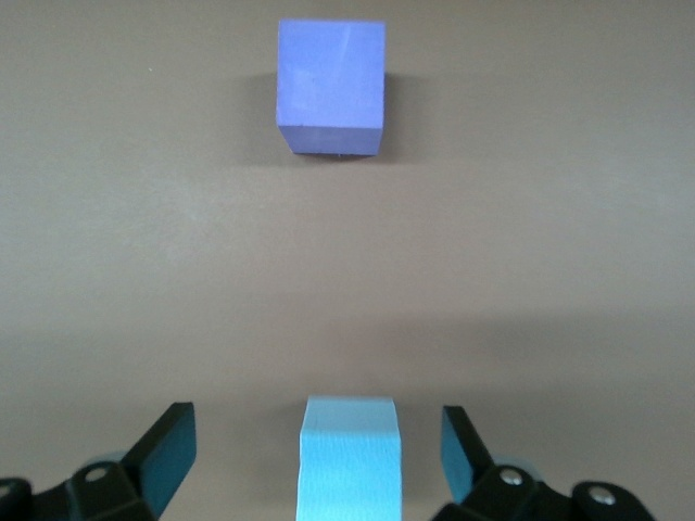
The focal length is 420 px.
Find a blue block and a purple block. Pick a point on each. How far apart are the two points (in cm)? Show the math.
Blue block: pixel (350, 461), depth ≈ 21.4 cm
Purple block: pixel (331, 87), depth ≈ 23.5 cm
Offset across the image ≈ 20.0 cm
Depth offset = 23.5 - 21.4 = 2.1 cm
Total distance = sqrt(offset across the image^2 + depth offset^2) = sqrt(20.0^2 + 2.1^2) = 20.1 cm
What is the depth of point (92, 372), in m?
0.294
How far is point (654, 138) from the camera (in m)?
0.295
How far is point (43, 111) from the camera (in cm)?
29.4
